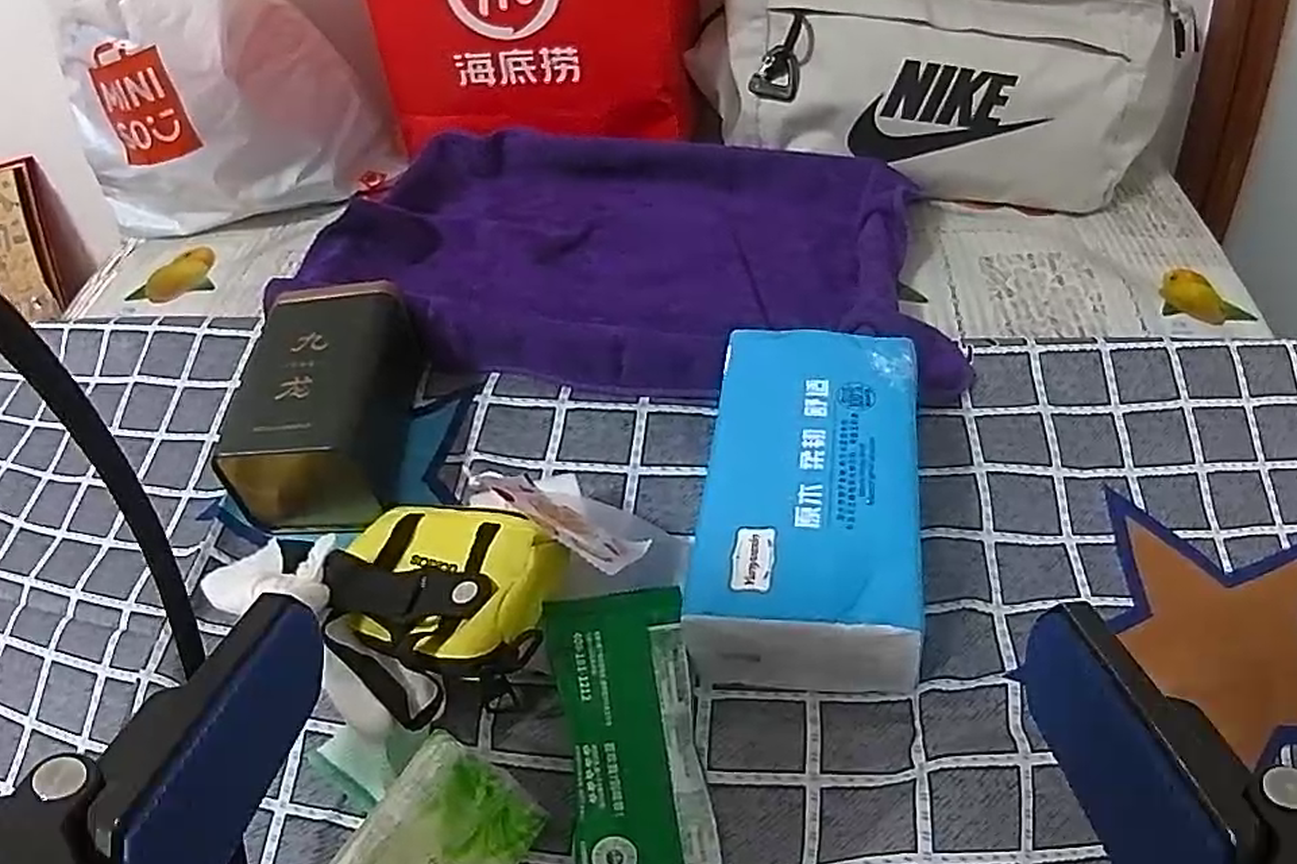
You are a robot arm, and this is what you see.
Across, is the blue tissue pack at x=805, y=558 bigger than 7 centimetres?
=> Yes.
How far from the camera would you say the green sachet at x=647, y=832 is? Report lengths in centimeters.
=> 26.6 centimetres.
Can you tell how far the blue tissue pack at x=805, y=558 is from the camera? Report lengths in centimeters.
=> The depth is 29.5 centimetres.
